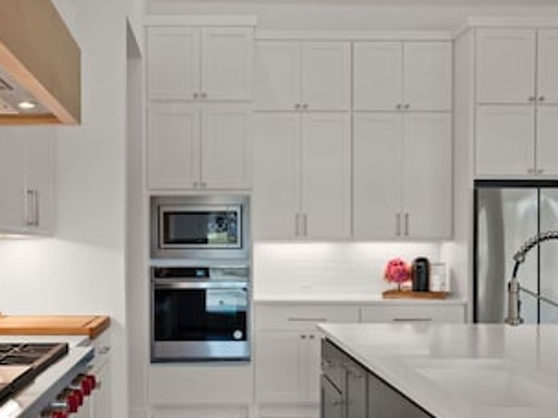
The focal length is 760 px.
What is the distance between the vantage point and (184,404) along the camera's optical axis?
5.33 metres

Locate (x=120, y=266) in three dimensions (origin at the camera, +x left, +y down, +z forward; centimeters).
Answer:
(84, 30, 394)

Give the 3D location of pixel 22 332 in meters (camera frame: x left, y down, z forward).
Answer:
(1.14, 0.55, 3.28)

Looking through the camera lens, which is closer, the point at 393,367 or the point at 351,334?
the point at 393,367

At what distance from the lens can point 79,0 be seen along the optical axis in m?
4.11

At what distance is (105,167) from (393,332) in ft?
5.72

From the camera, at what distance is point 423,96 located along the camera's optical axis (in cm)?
585

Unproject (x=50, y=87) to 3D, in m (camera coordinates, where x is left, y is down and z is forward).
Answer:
(0.71, -0.38, 2.32)

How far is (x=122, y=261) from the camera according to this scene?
396 centimetres

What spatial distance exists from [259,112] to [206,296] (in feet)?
4.71

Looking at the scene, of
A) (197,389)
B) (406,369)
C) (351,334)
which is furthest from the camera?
(197,389)

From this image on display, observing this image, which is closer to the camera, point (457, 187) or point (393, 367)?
point (393, 367)

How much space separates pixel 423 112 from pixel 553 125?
0.91 m

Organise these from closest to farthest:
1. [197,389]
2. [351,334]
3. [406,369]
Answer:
[406,369]
[351,334]
[197,389]

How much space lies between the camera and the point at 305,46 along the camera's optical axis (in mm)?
5777

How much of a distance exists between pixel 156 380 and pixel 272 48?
257 centimetres

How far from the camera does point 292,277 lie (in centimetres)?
604

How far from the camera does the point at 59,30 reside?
2.52 m

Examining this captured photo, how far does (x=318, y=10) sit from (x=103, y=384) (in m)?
3.70

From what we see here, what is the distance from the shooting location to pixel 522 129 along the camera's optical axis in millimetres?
5642

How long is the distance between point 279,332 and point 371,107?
1807 millimetres

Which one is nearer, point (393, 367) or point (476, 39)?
point (393, 367)

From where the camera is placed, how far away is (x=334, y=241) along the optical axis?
18.9ft
